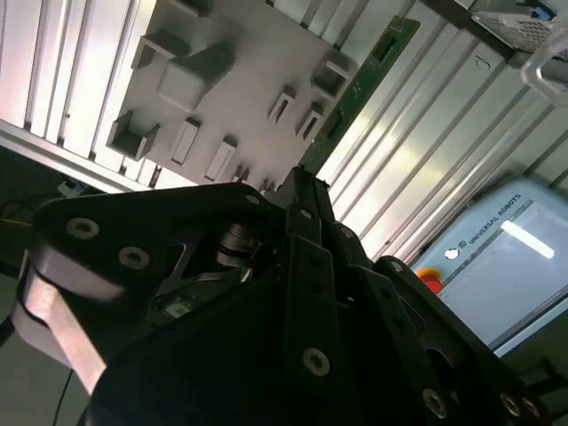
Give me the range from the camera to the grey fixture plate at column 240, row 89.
About 38.0 cm

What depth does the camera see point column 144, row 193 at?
About 9.3 cm

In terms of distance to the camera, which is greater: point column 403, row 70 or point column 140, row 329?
Point column 403, row 70

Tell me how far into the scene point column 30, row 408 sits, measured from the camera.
About 141.3 cm

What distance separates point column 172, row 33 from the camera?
About 35.4 cm

